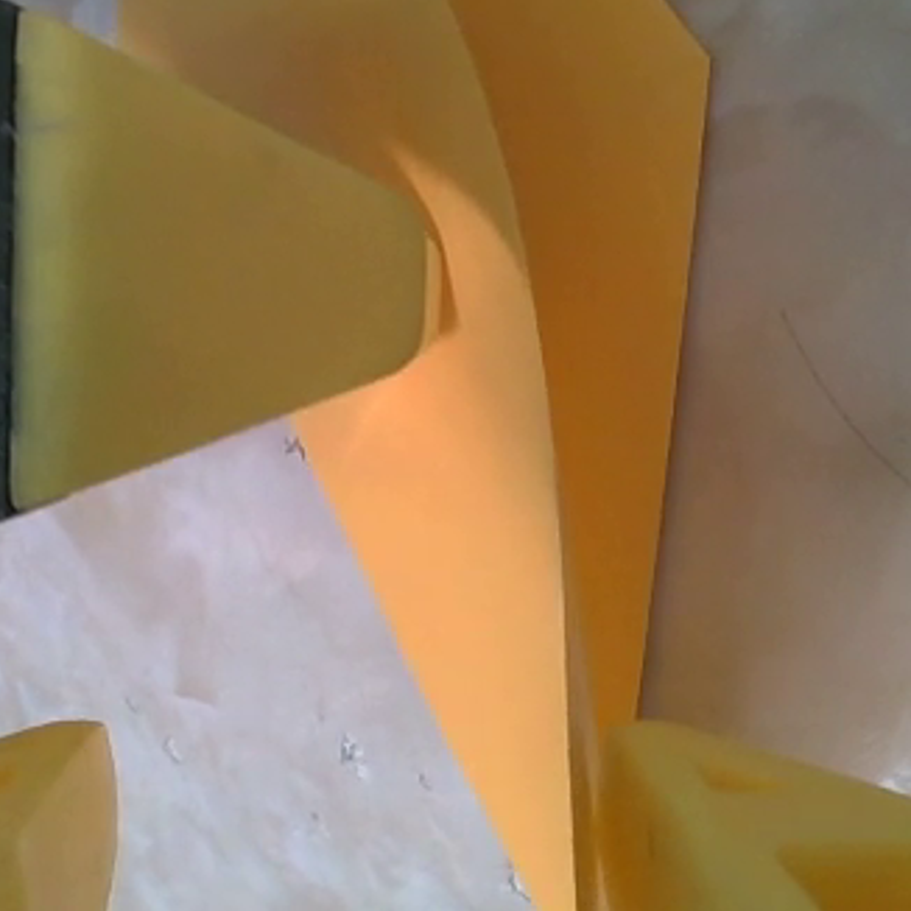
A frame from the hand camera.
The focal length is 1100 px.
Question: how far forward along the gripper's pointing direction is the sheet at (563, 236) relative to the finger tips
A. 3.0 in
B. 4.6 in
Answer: A.

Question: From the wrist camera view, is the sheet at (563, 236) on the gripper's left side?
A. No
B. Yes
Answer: A.

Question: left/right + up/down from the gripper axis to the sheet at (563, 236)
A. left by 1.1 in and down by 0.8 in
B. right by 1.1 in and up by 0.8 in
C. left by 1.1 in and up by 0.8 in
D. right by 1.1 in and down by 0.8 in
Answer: B.

